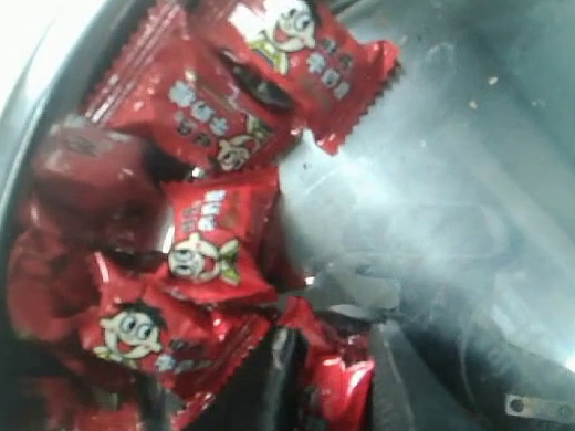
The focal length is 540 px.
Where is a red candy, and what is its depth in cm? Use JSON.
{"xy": [168, 93], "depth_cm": 10.8}
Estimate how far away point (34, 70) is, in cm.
10.1
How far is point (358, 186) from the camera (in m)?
0.126
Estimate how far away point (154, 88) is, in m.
0.107
